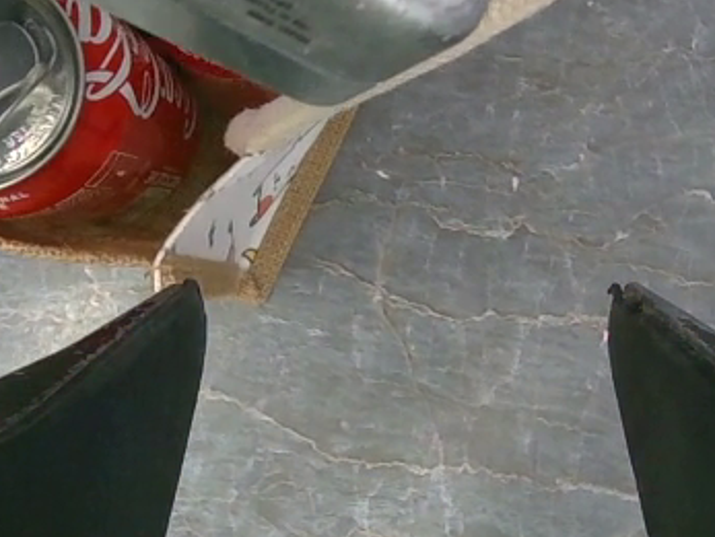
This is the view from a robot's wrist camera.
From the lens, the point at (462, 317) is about 354 millimeters away.
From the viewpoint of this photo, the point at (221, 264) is 261 millimeters away.
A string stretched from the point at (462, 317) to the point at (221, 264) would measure 131 millimeters.
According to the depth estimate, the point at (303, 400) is 353 millimeters from the camera.
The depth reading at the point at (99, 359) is 108 millimeters.
